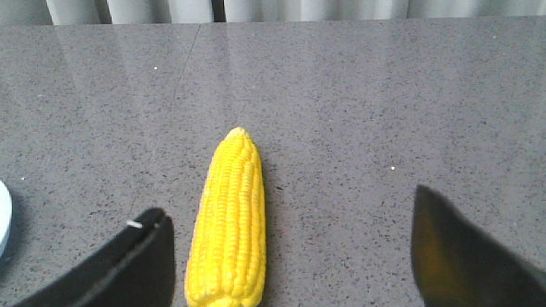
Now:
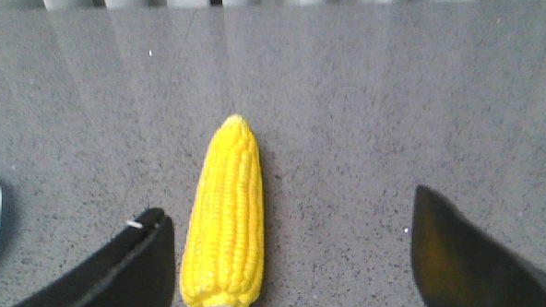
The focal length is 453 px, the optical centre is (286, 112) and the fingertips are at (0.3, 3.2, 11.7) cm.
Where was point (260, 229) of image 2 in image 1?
[262, 236]
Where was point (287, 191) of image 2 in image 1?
[288, 201]
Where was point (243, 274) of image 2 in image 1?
[246, 278]
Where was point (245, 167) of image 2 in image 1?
[248, 177]
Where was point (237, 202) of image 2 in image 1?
[240, 210]
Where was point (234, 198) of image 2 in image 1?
[237, 206]
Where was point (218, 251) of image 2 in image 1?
[221, 256]
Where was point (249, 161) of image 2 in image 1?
[252, 171]
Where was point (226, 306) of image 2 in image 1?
out of view
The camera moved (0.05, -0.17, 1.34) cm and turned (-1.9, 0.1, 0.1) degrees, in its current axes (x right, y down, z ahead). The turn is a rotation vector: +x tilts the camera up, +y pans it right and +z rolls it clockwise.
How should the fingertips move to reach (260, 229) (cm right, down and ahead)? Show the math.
In image 1: (262, 236)
Lens distortion: small
Without the rotation = (262, 236) rotated by (1.9, -0.1, -0.1) degrees = (262, 220)
Disparity in y = 220 - 229 = -9 px, too small to triangulate
Depth ≈ 30.3 cm
Right of the camera = (x - centre x) × depth / focal length = (260 - 286) × 30.3 / 453 = -1.7 cm
Down from the camera = (y - centre y) × depth / focal length = (229 - 112) × 30.3 / 453 = 7.8 cm
From the fingertips = (right, down, depth) - fingertips = (-1.7, 7.8, 30.3) - (0.3, 3.2, 11.7) = (-2.0, 4.6, 18.6) cm
Between the fingers? no
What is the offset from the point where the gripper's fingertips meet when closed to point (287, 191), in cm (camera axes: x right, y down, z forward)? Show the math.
In image 1: (288, 201)
Lens distortion: small
Without the rotation = (288, 201) rotated by (1.9, -0.1, -0.1) degrees = (287, 185)
Disparity in y = 185 - 191 = -6 px, too small to triangulate
Depth ≈ 37.3 cm
Right of the camera = (x - centre x) × depth / focal length = (287 - 286) × 37.3 / 453 = 0.1 cm
Down from the camera = (y - centre y) × depth / focal length = (191 - 112) × 37.3 / 453 = 6.5 cm
From the fingertips = (right, down, depth) - fingertips = (0.1, 6.5, 37.3) - (0.3, 3.2, 11.7) = (-0.2, 3.3, 25.6) cm
Between the fingers? no
